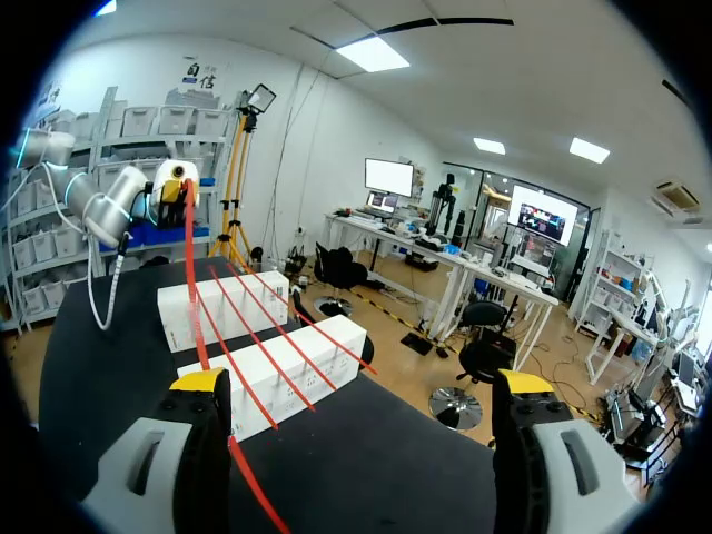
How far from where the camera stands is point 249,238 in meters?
2.515

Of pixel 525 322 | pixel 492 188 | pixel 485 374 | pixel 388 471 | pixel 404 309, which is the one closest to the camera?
pixel 388 471

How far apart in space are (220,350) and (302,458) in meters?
0.259

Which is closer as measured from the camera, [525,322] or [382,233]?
[382,233]

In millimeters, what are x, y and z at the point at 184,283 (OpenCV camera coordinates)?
(-525, 32, 548)

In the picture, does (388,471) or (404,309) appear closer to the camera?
(388,471)

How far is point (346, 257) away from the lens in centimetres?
198.7

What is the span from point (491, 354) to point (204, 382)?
1.406m

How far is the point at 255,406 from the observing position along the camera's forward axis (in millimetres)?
228

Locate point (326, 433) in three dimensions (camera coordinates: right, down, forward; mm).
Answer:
(-51, 232, 278)

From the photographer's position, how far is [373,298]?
8.334 feet

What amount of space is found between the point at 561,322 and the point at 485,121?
3.475 metres

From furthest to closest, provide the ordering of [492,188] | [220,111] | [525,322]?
1. [492,188]
2. [525,322]
3. [220,111]

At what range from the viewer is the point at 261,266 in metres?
2.185

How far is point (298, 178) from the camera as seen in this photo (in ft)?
8.935

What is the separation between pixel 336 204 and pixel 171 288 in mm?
3215

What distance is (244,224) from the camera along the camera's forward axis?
2387 mm

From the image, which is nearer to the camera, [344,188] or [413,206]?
[344,188]

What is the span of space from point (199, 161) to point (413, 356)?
2.208m

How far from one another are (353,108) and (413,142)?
1.841 metres

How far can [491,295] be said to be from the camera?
257.7cm

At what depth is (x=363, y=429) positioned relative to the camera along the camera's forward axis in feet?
0.965

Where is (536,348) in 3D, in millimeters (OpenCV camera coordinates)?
(1958, 856, 1989)
